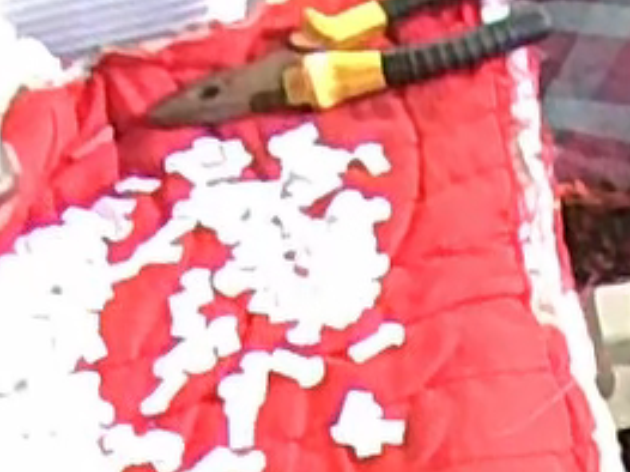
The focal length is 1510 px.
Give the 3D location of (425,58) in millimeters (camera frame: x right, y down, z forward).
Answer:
(39, -63, 537)

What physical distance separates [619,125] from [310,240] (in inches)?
16.12

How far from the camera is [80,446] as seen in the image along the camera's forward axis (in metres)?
0.453

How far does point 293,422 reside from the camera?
1.445 feet

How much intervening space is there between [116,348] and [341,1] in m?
0.171

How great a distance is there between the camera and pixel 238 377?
454 millimetres

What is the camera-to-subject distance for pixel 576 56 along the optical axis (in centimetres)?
90.1

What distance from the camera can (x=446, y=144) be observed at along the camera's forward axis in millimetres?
511

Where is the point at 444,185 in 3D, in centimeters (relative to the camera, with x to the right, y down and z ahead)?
(4.3, -1.7, 49.9)

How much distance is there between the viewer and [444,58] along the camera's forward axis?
1.764 feet

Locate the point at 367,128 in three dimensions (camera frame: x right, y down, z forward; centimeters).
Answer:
(1.9, -3.8, 53.0)

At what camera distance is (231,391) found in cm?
45.2

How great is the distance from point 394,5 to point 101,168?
0.401 ft

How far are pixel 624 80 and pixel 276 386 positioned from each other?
0.503m

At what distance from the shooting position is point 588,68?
0.893 meters

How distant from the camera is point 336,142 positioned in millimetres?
528

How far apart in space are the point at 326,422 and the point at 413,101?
0.144 meters
